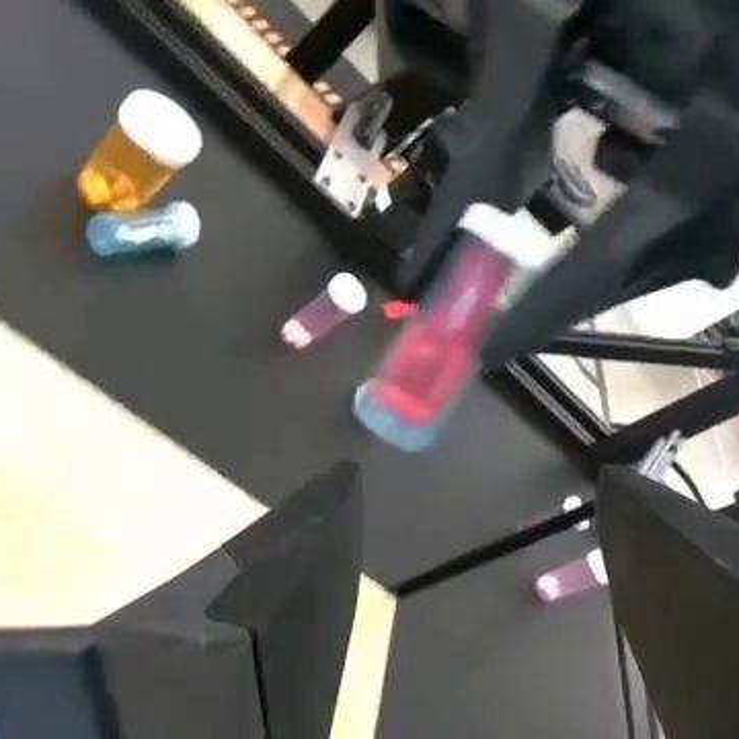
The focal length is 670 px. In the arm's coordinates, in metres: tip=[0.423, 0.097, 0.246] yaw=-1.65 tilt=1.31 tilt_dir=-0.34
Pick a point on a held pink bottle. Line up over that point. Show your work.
Held pink bottle: pixel (434, 352)
Spot straight below the gripper: below the image
Offset right in the image ≈ 0.007 m
Offset up in the image ≈ 0.058 m
Image right, in the arm's axes = (cos(yaw), sin(yaw)) = (cos(-1.65), sin(-1.65)) = (-0.079, -0.997)
Image up, in the arm's axes = (-sin(yaw), cos(yaw)) = (0.997, -0.079)
Move = offset right × image right + offset up × image up = 0.007 × (-0.079, -0.997) + 0.058 × (0.997, -0.079) = (0.057, -0.012) m
Target = tip + move = (0.423, 0.097) + (0.057, -0.012) = (0.480, 0.085) m
Length of the move = √(0.057² + (-0.012)²) = 0.058 m
Already lined up (within 0.02 m)? 0.058 ≥ 0.02, so no
